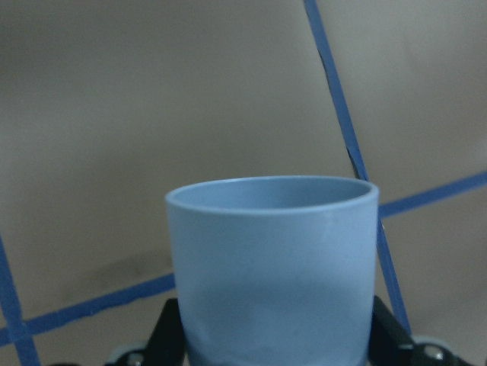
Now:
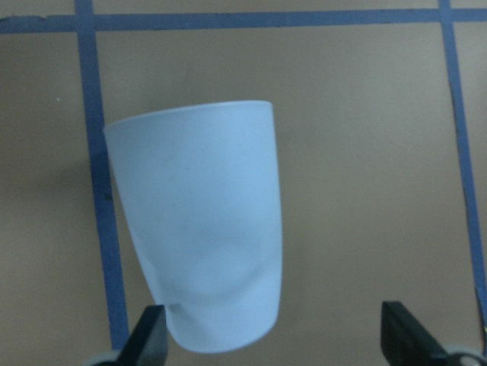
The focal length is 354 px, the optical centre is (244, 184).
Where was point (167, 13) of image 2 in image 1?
out of view
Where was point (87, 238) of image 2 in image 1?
out of view
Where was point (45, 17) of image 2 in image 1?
out of view
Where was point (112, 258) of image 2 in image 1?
out of view
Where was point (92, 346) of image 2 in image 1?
out of view
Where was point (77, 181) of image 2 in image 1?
out of view
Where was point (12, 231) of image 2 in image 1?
out of view
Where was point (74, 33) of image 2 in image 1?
out of view
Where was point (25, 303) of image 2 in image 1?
out of view
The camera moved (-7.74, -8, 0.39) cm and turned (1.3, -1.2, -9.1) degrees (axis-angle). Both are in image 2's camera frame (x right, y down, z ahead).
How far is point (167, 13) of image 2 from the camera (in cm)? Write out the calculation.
In image 1: out of view, so can't triangulate
Depth ≈ 21.8 cm
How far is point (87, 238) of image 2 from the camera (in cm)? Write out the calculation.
In image 1: out of view, so can't triangulate
Depth ≈ 20.3 cm
